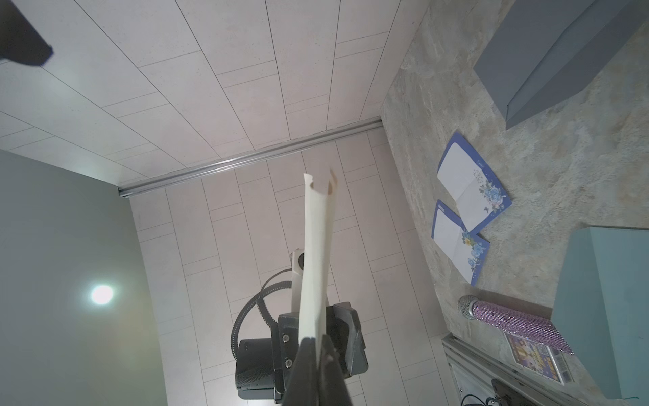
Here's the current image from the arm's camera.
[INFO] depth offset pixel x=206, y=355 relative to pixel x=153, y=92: 0.28m.
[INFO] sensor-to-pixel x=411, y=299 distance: 0.76m.
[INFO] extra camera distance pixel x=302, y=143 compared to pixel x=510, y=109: 0.46m.
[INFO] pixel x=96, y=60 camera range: 0.38m.
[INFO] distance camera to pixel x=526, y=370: 0.44m.
